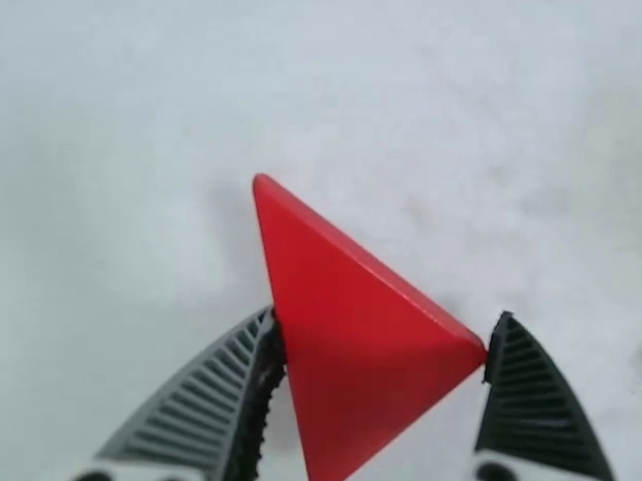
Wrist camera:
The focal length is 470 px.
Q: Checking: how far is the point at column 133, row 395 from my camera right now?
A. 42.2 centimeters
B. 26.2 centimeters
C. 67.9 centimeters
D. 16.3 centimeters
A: D.
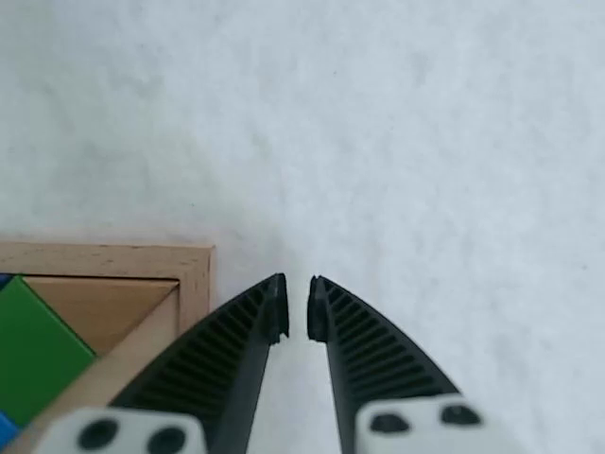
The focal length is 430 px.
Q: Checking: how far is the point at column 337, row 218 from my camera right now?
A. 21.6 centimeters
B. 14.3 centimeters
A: B.
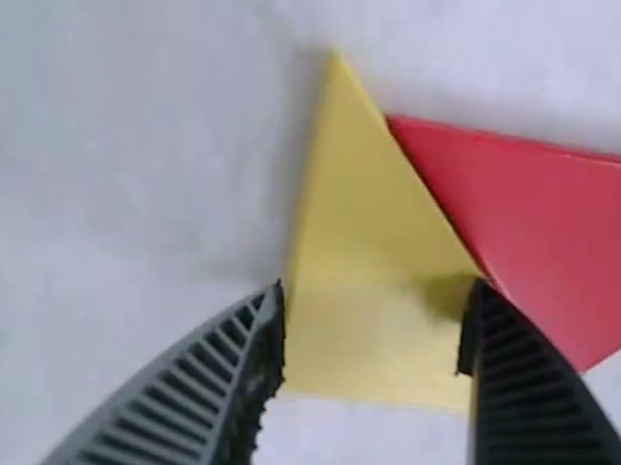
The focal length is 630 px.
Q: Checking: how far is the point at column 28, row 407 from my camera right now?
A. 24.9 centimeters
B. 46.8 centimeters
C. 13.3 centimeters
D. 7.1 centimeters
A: C.
